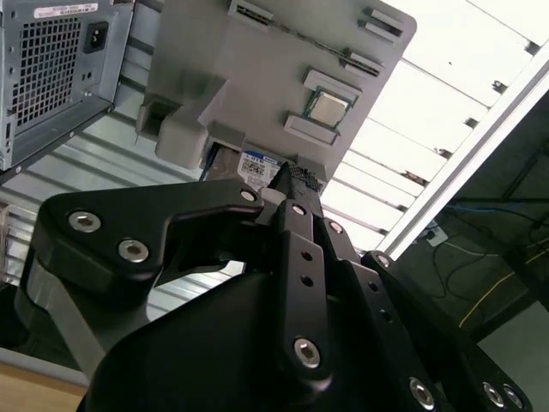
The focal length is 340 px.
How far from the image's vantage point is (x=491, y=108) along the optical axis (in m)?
0.346

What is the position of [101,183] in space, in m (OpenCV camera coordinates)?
(-0.209, -0.026, 0.413)

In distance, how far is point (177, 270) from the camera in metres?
0.098

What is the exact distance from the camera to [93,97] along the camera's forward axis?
1.075 feet

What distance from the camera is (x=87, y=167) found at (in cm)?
40.2

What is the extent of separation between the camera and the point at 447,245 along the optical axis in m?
1.458

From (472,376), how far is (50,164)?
18.02 inches

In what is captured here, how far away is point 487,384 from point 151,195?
9.5cm

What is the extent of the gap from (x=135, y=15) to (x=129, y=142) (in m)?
0.132

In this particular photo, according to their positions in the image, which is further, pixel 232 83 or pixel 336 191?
pixel 336 191

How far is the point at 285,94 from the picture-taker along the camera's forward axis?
0.339 meters

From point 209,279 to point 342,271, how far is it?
1.356 ft

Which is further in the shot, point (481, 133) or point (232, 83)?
point (481, 133)

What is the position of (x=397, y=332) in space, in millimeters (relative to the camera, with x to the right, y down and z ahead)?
(29, 30, 79)

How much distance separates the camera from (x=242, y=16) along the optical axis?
285mm

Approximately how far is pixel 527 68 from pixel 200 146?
12.71 inches

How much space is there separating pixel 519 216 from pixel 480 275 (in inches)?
13.79

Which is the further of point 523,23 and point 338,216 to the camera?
point 338,216

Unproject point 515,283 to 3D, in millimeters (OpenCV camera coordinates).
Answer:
(1130, 368, 1564)

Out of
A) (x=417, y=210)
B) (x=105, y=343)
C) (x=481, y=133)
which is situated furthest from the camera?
(x=417, y=210)

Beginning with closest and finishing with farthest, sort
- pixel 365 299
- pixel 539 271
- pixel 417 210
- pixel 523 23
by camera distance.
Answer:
pixel 365 299, pixel 523 23, pixel 417 210, pixel 539 271

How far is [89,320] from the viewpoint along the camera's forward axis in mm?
65

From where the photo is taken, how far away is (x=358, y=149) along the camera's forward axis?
376 mm
